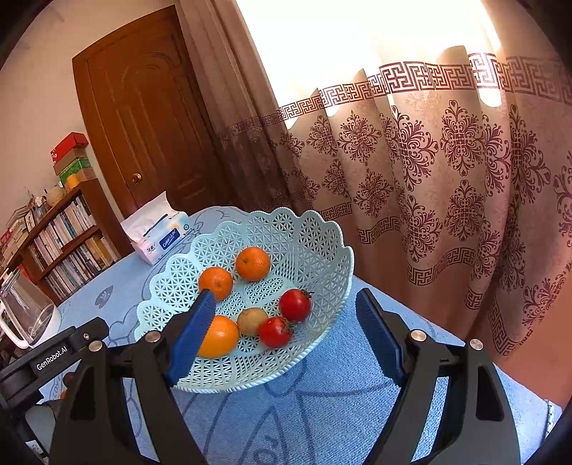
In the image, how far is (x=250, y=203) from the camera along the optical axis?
1122mm

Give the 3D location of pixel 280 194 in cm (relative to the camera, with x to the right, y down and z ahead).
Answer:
(-1.4, -19.4, 105.8)

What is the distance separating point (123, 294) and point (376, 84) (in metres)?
0.647

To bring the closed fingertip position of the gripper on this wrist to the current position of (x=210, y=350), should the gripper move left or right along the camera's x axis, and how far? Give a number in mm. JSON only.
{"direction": "left", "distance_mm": 62}

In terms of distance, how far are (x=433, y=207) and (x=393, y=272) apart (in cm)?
40.9

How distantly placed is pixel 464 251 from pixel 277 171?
2.820 ft

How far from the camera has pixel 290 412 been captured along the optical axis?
11.7 cm

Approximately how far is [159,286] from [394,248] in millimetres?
655

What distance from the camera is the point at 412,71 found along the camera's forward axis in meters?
0.218

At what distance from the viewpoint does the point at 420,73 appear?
0.716ft

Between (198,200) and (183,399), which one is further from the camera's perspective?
(198,200)

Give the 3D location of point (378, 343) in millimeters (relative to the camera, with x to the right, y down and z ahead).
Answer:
(41, 47, 79)

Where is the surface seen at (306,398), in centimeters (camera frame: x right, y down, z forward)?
(1.6, 11.6, 12.4)

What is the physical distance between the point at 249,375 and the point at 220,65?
1.123 meters

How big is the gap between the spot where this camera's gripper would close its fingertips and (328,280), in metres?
0.072

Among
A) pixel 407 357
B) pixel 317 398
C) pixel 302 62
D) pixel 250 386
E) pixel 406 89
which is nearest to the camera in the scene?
pixel 407 357

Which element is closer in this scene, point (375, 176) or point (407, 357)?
point (407, 357)

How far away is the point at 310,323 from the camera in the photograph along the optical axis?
17.1cm

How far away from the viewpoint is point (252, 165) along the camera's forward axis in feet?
3.294

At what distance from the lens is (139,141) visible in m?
1.069

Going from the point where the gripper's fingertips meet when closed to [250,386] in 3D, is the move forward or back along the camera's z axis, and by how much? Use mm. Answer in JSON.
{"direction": "back", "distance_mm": 34}

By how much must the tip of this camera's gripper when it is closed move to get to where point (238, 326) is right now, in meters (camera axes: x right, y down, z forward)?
(-0.041, 0.045, 0.050)

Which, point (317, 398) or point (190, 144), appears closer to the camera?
point (317, 398)

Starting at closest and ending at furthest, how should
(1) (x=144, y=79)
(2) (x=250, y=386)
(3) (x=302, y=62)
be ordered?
(2) (x=250, y=386) → (3) (x=302, y=62) → (1) (x=144, y=79)

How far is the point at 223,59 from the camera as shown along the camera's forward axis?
75.0cm

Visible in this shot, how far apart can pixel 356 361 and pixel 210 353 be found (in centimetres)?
11.9

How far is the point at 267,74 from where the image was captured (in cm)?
59.6
